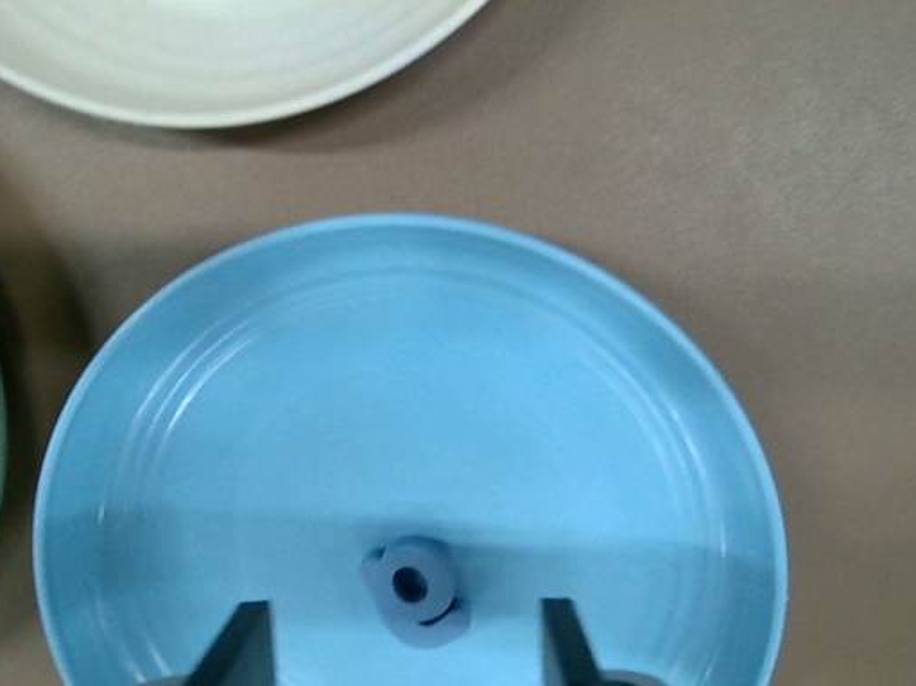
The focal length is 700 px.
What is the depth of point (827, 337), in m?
0.19
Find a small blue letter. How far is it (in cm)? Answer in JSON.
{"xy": [416, 588], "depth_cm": 20.1}
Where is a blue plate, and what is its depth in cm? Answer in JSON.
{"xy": [592, 407], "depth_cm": 18.8}
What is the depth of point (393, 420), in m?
0.20
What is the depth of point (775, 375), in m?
0.19
